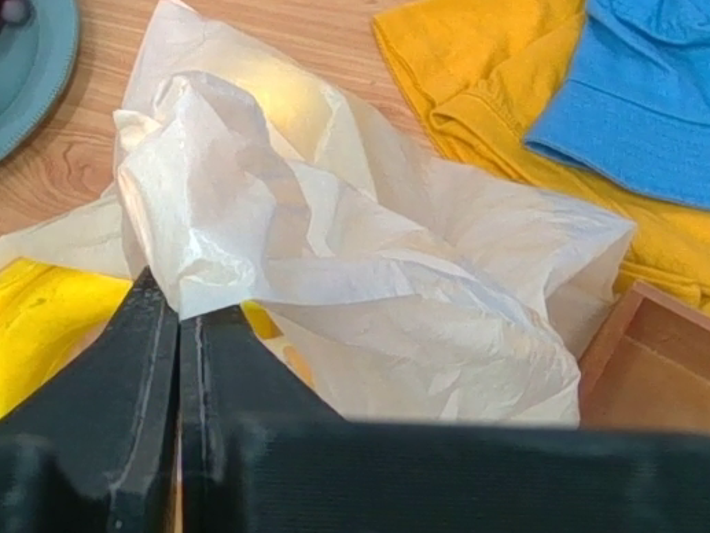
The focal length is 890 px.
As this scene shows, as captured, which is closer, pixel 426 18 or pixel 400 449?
pixel 400 449

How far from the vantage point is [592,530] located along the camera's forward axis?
3.5 cm

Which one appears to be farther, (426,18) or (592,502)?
(426,18)

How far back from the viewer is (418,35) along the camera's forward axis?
1.830 ft

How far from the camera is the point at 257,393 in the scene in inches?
3.62

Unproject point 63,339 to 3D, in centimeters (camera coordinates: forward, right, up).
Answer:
(36.2, -12.3, -3.2)

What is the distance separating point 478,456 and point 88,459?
44 millimetres

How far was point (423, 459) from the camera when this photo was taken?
0.035 metres

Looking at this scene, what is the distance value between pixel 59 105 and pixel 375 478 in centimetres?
53.8

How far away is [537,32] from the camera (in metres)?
0.560

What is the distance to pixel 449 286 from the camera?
16.8 cm

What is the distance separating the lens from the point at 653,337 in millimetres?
474

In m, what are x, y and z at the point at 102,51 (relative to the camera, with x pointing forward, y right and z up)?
(0.546, -0.162, 0.139)

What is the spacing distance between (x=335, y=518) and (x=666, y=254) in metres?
0.489

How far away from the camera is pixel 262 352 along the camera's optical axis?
10.5 centimetres

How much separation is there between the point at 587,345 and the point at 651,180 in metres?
0.110

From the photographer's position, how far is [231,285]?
0.392 ft

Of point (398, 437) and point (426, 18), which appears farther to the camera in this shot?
point (426, 18)

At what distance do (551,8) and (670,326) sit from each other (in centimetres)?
21.6

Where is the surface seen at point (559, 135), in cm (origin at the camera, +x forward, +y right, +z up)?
(51.4, 10.9, 7.3)
